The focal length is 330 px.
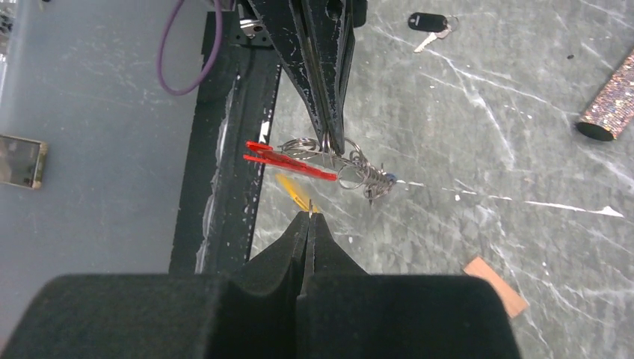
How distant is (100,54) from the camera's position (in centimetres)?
51.8

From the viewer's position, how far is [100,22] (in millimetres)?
521

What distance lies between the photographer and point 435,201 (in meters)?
0.404

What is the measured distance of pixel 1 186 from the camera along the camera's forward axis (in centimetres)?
54.9

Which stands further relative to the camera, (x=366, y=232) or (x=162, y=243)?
(x=162, y=243)

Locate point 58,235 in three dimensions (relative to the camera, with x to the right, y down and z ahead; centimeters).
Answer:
(-42.6, 9.4, 51.8)

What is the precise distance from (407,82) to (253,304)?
41.7 cm

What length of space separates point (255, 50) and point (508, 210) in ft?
1.297

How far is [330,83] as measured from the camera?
167mm

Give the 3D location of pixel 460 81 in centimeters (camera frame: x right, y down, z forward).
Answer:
(17.3, -12.1, 40.5)

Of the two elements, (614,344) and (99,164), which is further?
(99,164)

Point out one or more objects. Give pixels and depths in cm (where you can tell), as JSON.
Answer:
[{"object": "blue-headed key", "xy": [389, 178]}, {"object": "red fob", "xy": [288, 159]}, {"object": "black-headed key", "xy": [428, 22], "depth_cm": 41.5}]

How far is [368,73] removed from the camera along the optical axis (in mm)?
429

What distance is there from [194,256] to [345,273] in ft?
1.435

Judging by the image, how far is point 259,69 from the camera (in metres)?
0.461

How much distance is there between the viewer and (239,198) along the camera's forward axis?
1.498 feet

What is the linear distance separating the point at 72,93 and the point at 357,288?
0.661m

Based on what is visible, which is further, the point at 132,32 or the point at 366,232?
the point at 132,32
